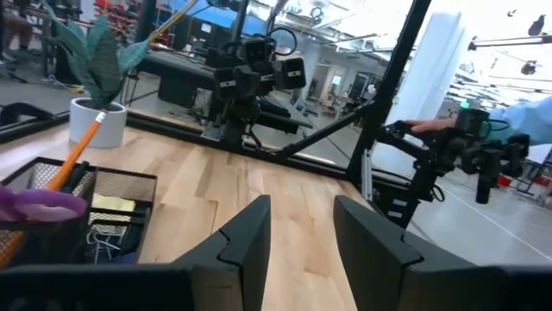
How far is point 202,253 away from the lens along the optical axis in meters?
0.06

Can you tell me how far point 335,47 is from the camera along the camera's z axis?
4.12m

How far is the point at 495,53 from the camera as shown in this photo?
367.4 centimetres

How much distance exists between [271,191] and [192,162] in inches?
7.09

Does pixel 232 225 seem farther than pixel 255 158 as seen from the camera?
No

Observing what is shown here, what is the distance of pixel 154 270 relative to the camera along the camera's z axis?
35 mm

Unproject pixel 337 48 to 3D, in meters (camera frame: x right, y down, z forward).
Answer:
(0.875, -1.579, 4.112)

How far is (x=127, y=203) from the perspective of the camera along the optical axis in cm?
39.1

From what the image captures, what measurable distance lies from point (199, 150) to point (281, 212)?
272 millimetres

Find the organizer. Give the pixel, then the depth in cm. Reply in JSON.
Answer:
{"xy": [103, 207], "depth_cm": 36.7}

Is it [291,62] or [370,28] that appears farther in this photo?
[370,28]

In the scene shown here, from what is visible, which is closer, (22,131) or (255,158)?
(22,131)

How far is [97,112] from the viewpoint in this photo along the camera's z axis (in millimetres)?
513

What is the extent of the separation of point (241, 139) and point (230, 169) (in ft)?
0.45

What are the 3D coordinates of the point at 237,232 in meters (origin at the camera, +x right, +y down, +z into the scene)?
(-0.011, 0.020, 0.073)

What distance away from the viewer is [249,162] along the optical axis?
27.64 inches

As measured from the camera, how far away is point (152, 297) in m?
0.04

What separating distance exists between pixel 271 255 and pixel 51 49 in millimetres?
3952
